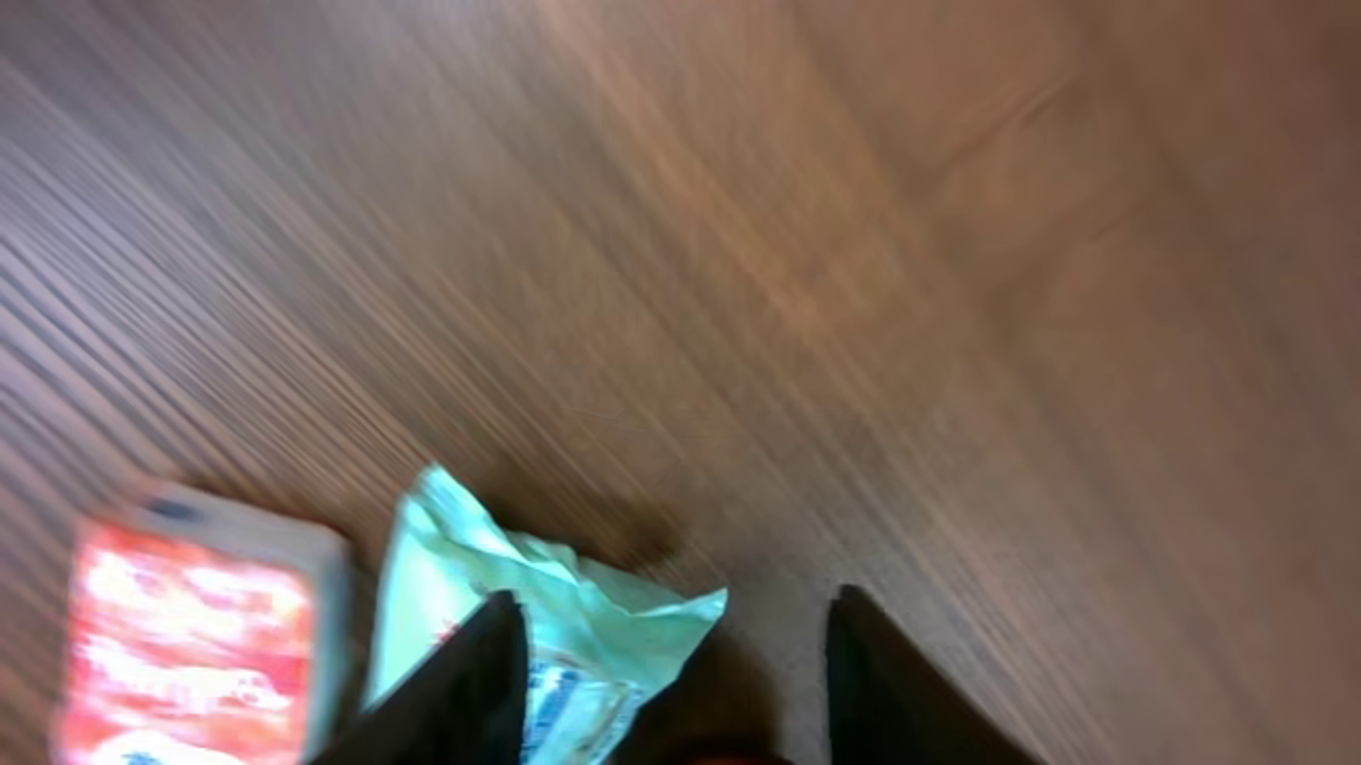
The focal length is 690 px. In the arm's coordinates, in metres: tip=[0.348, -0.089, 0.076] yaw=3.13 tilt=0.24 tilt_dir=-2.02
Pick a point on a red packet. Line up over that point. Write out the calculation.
Red packet: at (205, 655)
Where the gripper would land: (644, 429)
Gap right in the picture ≈ -0.102 m
Gap up in the picture ≈ -0.042 m
Picture right, in the arm's axes = (cos(yaw), sin(yaw)) = (cos(3.13), sin(3.13)) = (-1.000, 0.012)
Picture up, in the arm's axes = (-sin(yaw), cos(yaw)) = (-0.012, -1.000)
Move = gap right · picture right + gap up · picture up = -0.102 · (-1.000, 0.012) + (-0.042) · (-0.012, -1.000) = (0.103, 0.041) m
Target = tip + move = (0.348, -0.089) + (0.103, 0.041) = (0.451, -0.048) m
Length of the move = √(0.103² + 0.041²) = 0.111 m
Lined up already (within 0.02 m)? 0.111 ≥ 0.02, so no
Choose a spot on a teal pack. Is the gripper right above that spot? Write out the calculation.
Teal pack: at (617, 630)
Where the gripper would land: (644, 429)
Gap right in the picture ≈ -0.009 m
Gap up in the picture ≈ -0.038 m
Picture right, in the arm's axes = (cos(yaw), sin(yaw)) = (cos(3.13), sin(3.13)) = (-1.000, 0.012)
Picture up, in the arm's axes = (-sin(yaw), cos(yaw)) = (-0.012, -1.000)
Move = gap right · picture right + gap up · picture up = -0.009 · (-1.000, 0.012) + (-0.038) · (-0.012, -1.000) = (0.009, 0.038) m
Target = tip + move = (0.348, -0.089) + (0.009, 0.038) = (0.357, -0.051) m
Length of the move = √(0.009² + 0.038²) = 0.039 m
Lined up (within 0.02 m)? 0.039 ≥ 0.02, so no
